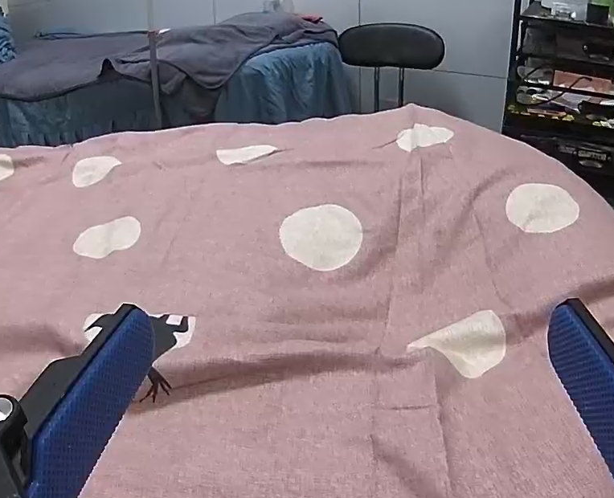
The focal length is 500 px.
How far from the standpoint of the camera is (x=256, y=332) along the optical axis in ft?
1.008

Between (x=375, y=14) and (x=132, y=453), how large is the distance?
1.467 metres

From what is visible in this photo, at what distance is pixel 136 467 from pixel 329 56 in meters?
1.245

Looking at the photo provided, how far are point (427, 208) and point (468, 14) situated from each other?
3.655 ft

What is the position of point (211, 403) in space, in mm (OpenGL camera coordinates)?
(-51, -83, -252)

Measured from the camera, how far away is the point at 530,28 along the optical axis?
796 mm

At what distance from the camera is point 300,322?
0.337m

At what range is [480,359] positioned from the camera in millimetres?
282

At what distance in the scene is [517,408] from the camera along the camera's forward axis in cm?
22.1

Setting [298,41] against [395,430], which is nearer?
[395,430]

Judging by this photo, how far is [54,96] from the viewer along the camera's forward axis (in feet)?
3.990

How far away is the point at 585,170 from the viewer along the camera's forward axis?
71.7 cm

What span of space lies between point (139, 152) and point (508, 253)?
45.2 cm

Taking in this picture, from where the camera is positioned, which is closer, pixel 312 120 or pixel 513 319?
pixel 513 319

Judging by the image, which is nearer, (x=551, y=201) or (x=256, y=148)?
(x=551, y=201)

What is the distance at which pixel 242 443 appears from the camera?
228 millimetres

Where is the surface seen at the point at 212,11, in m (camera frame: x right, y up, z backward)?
(-0.372, 0.874, -1.678)

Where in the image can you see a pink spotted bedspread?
[350, 271]
